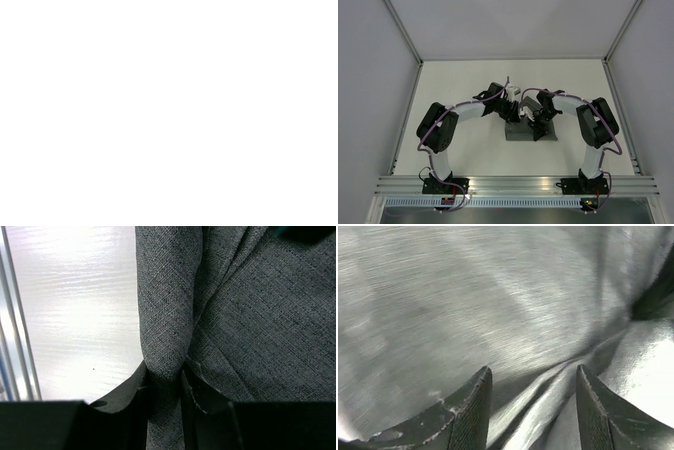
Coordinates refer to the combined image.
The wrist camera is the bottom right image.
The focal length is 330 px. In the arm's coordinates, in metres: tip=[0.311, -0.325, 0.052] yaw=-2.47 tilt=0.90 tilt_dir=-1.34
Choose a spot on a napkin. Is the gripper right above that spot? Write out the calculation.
Napkin: pixel (470, 251)
Where the gripper would land: (497, 357)
Offset right in the image ≈ -0.016 m
Offset up in the image ≈ 0.056 m
Image right, in the arm's axes = (cos(yaw), sin(yaw)) = (cos(-2.47), sin(-2.47)) = (-0.783, -0.622)
Image up, in the arm's axes = (-sin(yaw), cos(yaw)) = (0.622, -0.783)
Move = offset right × image right + offset up × image up = -0.016 × (-0.783, -0.622) + 0.056 × (0.622, -0.783) = (0.047, -0.034) m
Target = tip + move = (0.311, -0.325) + (0.047, -0.034) = (0.358, -0.359) m
Distance to move = √(0.047² + (-0.034)²) = 0.058 m
Lined up (within 0.02 m)? 0.058 ≥ 0.02, so no
